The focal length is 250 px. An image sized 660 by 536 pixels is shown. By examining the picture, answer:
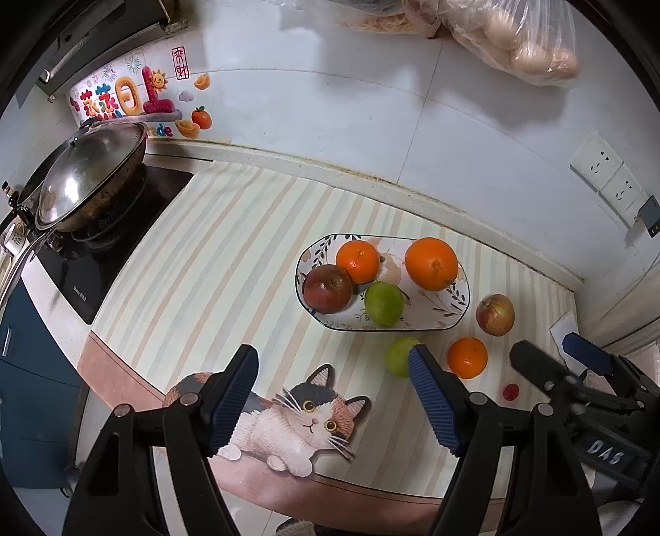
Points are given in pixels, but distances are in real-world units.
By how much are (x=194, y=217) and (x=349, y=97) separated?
1.155 feet

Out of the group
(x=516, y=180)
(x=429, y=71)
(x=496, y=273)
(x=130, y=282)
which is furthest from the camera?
(x=496, y=273)

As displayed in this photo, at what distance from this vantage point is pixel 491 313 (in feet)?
1.092

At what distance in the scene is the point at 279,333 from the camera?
0.345 metres

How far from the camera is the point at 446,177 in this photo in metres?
0.387

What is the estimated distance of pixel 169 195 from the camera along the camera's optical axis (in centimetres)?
44.9

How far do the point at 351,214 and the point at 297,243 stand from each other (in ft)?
0.389

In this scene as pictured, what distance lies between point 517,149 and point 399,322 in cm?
33.6

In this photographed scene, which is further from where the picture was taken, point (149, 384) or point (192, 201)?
point (192, 201)

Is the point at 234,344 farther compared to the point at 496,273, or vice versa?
the point at 496,273

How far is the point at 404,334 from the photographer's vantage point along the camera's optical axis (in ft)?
1.176

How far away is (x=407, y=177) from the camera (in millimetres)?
422

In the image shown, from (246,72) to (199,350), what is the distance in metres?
0.463

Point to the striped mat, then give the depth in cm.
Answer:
(198, 256), 39.0 cm

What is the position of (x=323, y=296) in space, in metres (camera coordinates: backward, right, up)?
(-0.311, -0.011, -0.021)

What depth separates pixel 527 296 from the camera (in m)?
0.409

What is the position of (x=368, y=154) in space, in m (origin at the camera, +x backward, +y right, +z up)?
(-0.409, 0.065, 0.222)

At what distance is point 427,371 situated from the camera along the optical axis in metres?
0.093
